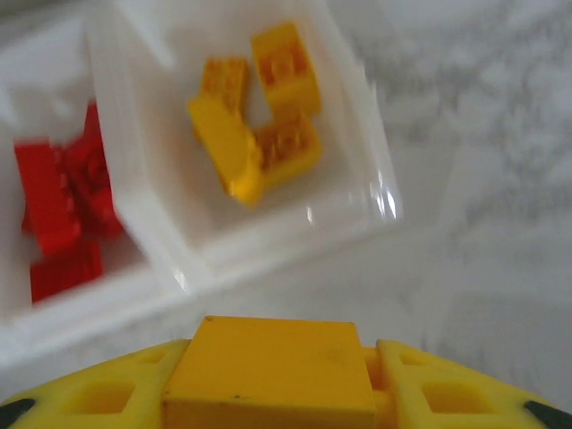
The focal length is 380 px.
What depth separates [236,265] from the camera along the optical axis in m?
0.201

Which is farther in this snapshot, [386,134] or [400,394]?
[386,134]

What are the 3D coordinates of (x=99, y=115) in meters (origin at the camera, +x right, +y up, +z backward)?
(-0.099, 0.053, -0.200)

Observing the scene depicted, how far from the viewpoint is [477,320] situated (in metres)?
0.203

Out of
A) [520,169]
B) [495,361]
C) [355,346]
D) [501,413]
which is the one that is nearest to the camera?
[501,413]

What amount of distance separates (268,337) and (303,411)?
0.075 ft

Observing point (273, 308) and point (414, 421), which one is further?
point (273, 308)

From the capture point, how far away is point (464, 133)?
0.236 meters

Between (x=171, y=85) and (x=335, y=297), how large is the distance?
7.64 inches

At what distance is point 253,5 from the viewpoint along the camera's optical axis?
252mm

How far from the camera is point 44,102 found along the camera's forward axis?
0.270 metres

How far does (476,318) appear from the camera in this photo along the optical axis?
20.3 cm

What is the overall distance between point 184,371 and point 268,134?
182 mm

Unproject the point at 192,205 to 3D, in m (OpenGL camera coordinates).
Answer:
(-0.058, 0.005, -0.235)

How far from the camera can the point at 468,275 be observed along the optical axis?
8.28 inches

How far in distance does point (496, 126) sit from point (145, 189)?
20.5 cm

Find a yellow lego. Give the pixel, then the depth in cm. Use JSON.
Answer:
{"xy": [268, 352], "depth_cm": 8.3}

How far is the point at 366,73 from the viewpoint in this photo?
264 millimetres
